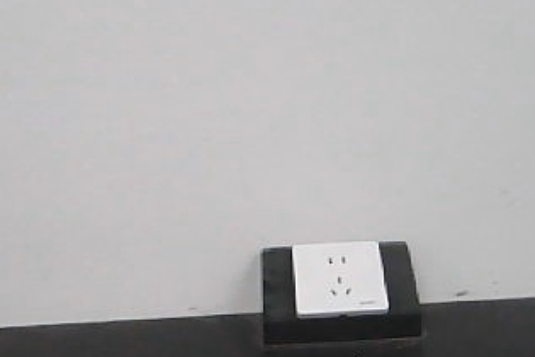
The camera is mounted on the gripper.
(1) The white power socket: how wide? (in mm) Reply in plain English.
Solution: I'd estimate 86 millimetres.
